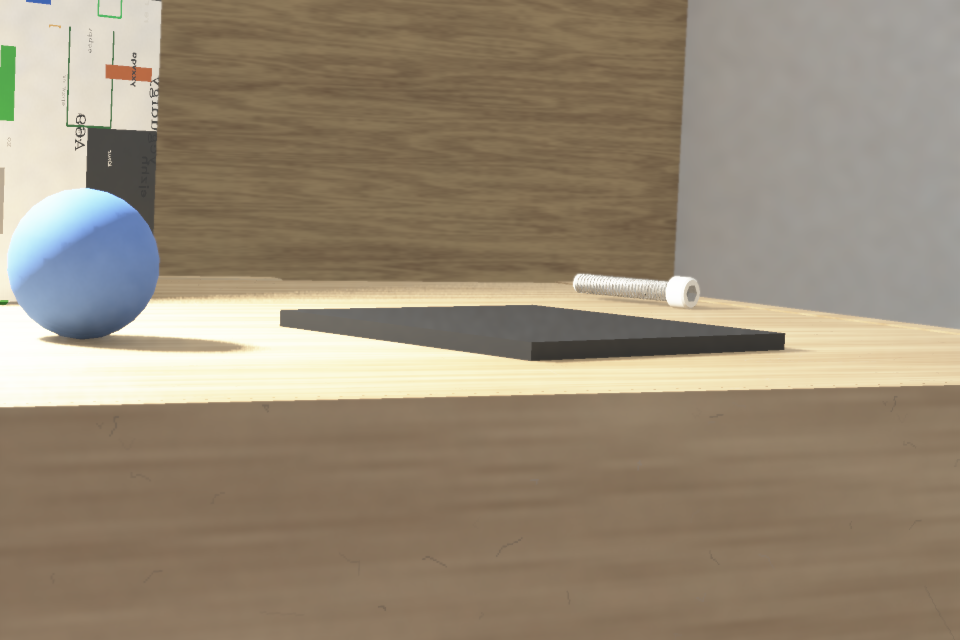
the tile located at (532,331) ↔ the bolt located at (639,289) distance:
0.17 metres.
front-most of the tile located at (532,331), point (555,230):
The tile located at (532,331).
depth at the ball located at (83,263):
0.45 metres.
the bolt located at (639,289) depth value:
0.66 metres.
